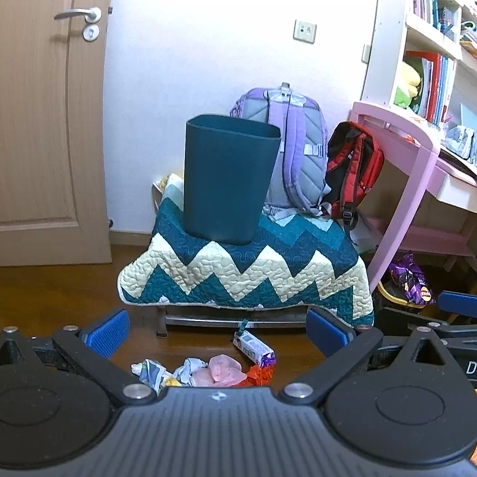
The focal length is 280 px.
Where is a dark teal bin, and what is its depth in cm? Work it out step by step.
Location: (229, 180)
Edges: (184, 172), (268, 187)
Size in the image = √((268 - 184)² + (187 - 172)²) = 85 px
True size ≈ 20.1 cm
Depth = focal length × true size / size in the image = 280 × 20.1 / 85 = 66.2 cm
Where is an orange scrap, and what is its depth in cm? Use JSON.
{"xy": [260, 374], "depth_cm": 74.3}
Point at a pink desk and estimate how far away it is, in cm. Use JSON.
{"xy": [416, 154], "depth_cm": 59.6}
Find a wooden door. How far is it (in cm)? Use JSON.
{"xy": [19, 128], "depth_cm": 70.9}
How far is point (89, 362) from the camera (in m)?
0.071
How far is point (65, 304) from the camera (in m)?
0.929
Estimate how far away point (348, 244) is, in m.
0.785
